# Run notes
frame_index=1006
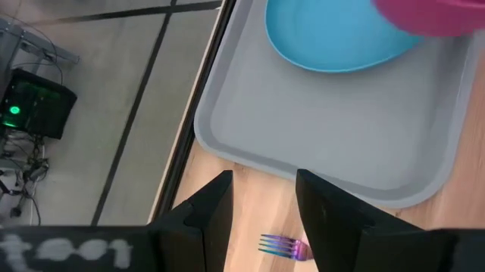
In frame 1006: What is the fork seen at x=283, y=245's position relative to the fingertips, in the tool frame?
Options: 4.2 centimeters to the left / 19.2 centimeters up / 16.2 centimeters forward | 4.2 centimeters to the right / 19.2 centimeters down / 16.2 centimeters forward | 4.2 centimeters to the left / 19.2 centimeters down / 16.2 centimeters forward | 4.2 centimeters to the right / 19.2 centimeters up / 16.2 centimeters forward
4.2 centimeters to the right / 19.2 centimeters down / 16.2 centimeters forward
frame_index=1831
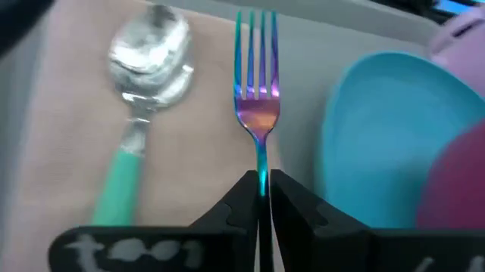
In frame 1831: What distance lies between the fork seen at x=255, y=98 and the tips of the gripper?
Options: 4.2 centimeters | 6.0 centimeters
4.2 centimeters
